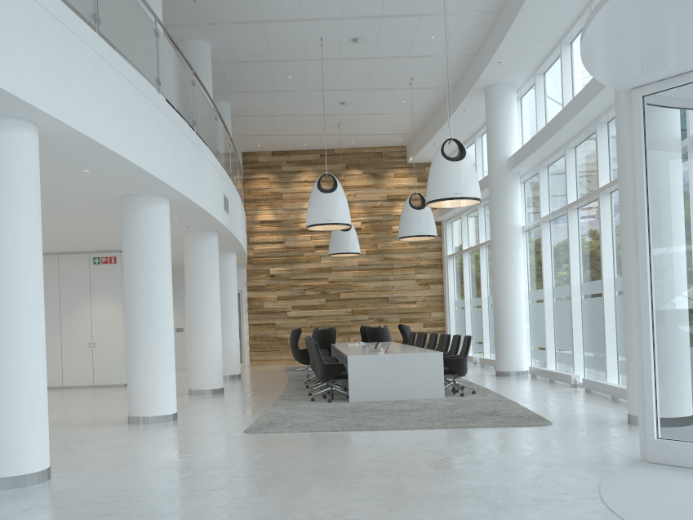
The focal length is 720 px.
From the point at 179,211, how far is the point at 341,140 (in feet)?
36.9

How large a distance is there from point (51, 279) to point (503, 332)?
10.1 metres

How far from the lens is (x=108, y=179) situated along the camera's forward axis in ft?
28.7

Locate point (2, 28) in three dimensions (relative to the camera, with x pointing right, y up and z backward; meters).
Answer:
(-2.57, 1.73, -5.49)

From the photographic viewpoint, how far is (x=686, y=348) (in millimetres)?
5811

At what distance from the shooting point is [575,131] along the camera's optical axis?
40.4 ft

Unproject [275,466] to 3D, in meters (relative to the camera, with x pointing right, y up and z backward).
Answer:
(-0.63, -1.85, -6.35)

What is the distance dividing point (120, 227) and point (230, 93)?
561 centimetres

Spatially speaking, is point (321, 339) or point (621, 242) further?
point (321, 339)

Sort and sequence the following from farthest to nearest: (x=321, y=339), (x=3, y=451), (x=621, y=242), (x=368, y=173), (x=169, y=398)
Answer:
(x=368, y=173), (x=321, y=339), (x=169, y=398), (x=621, y=242), (x=3, y=451)

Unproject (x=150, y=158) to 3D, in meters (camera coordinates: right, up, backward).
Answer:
(-2.31, 1.19, -8.59)

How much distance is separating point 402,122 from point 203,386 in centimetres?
1022

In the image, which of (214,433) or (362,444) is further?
(214,433)

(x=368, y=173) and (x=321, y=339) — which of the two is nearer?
(x=321, y=339)

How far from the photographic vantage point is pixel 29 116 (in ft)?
20.1

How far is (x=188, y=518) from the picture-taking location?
15.4 feet

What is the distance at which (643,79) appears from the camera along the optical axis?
19.7 ft

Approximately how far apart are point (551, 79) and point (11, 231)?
1127 centimetres

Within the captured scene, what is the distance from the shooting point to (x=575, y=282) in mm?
12945

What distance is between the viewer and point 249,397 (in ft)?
41.6

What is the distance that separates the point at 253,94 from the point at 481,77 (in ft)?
17.7

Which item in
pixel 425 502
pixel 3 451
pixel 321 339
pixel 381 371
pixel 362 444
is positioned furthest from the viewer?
pixel 321 339

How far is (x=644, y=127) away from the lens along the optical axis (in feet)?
20.3
